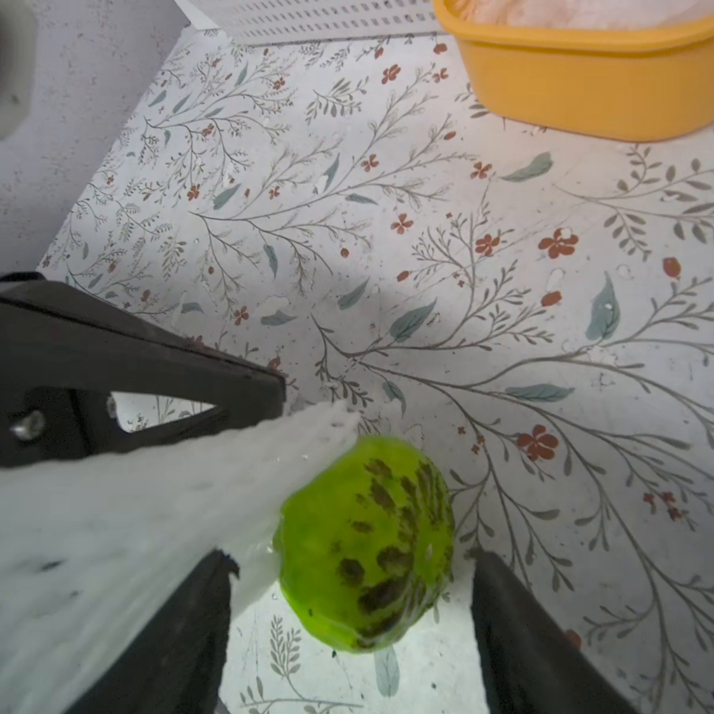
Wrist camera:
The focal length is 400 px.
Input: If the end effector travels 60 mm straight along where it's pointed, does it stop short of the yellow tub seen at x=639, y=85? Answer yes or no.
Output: Yes
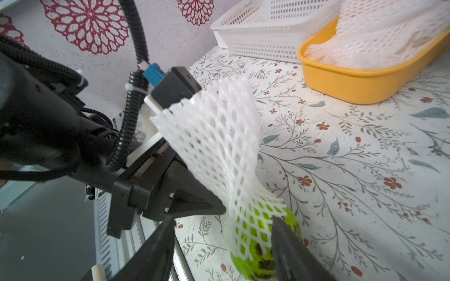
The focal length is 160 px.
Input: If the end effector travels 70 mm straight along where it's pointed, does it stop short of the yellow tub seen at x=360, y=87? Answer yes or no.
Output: Yes
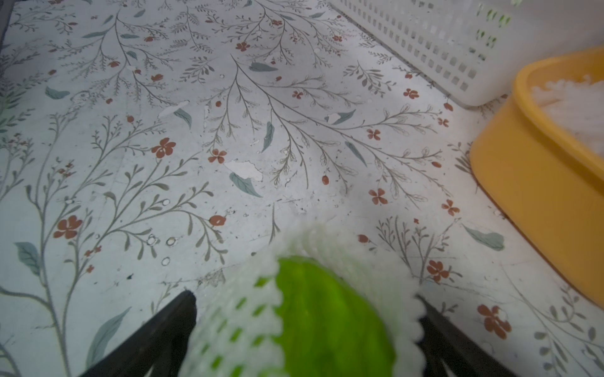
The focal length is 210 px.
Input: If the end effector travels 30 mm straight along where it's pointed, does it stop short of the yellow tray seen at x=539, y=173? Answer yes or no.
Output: Yes
